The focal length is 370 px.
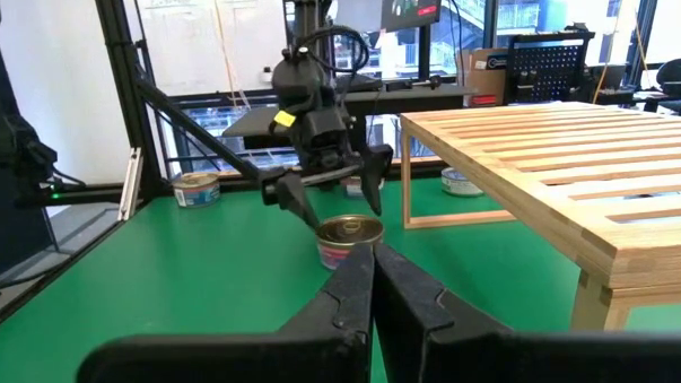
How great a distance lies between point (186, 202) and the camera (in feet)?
2.308

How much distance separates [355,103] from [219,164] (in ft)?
1.944

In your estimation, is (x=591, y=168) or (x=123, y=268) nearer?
(x=591, y=168)

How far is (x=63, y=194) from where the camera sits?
2.655ft

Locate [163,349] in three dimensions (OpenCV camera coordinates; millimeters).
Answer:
(-17, 15, 35)

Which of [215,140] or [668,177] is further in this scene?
[215,140]

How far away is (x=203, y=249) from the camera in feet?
1.745

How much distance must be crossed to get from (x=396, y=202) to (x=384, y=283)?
1.881ft

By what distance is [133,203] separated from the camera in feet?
2.223

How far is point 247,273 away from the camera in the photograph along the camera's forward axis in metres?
0.463

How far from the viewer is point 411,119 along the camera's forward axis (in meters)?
0.444

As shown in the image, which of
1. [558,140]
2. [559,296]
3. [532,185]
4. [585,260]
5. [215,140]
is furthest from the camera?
[215,140]

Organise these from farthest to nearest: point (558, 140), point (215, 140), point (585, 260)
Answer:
point (215, 140), point (558, 140), point (585, 260)

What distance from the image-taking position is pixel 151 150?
0.739 m

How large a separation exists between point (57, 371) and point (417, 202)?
0.529m

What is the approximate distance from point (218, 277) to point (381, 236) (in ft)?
0.690

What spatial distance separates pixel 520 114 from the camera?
42.7 centimetres

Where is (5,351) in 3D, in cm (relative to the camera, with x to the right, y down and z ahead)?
(-33.1, 15.8, 35.6)

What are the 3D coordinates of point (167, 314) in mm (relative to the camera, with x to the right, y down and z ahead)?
(-188, 134, 394)

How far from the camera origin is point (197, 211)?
2.195 ft

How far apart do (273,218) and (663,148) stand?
503 millimetres

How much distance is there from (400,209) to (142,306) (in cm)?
40.1

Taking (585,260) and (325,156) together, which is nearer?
(585,260)
